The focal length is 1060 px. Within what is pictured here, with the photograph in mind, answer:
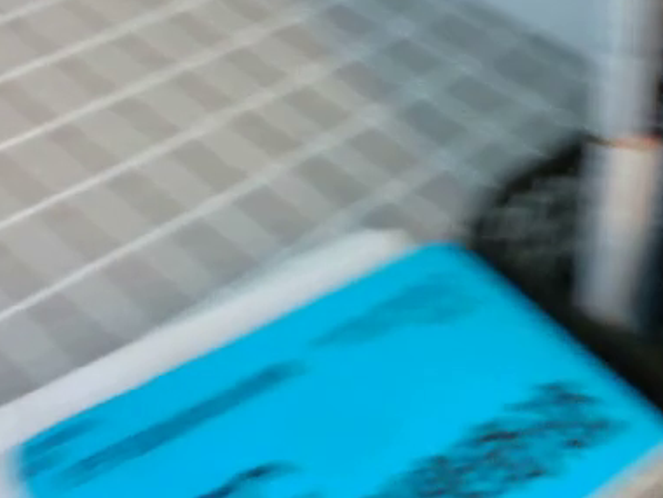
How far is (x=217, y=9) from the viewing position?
0.629m

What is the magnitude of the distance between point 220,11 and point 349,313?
0.326 metres

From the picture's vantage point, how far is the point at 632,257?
0.415 m

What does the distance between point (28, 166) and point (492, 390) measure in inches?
11.13

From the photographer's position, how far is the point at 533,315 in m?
0.358

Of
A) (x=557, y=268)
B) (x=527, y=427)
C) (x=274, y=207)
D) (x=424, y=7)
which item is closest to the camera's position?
(x=527, y=427)

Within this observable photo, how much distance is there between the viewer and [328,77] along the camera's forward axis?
1.953ft

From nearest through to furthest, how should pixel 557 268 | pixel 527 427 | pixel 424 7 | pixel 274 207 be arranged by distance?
pixel 527 427 < pixel 557 268 < pixel 274 207 < pixel 424 7

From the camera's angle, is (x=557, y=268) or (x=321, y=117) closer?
(x=557, y=268)

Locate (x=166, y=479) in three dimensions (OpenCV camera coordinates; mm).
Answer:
(-47, 66, 301)

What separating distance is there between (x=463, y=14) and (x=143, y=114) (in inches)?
8.37

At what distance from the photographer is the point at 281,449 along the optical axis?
312 millimetres

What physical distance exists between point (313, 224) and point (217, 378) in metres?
0.190

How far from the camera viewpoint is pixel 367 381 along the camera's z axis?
333 mm

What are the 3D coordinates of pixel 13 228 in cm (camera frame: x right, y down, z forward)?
(-14.5, -0.9, 48.8)

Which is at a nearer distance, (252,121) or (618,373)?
(618,373)

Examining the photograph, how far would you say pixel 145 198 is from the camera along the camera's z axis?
20.15 inches

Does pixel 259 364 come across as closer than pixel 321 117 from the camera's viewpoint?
Yes

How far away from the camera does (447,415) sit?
32.6 cm

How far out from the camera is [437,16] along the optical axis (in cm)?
64.5

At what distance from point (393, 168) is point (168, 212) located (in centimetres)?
11.9

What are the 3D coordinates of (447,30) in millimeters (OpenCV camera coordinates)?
(69, -129, 636)

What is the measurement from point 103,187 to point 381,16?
8.56 inches
